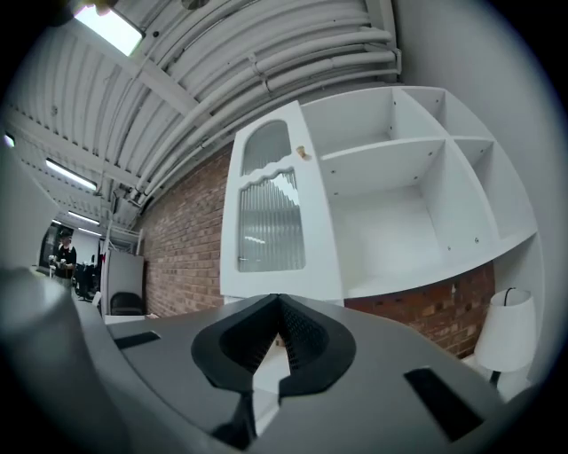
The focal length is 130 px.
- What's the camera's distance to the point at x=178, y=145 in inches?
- Somewhere near 47.6 inches.
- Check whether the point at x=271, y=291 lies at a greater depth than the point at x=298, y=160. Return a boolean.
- false
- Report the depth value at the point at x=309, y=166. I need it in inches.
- About 11.6 inches.
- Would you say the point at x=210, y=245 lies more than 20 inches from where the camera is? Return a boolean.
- true
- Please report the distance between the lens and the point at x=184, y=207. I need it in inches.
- I'd say 46.0 inches.
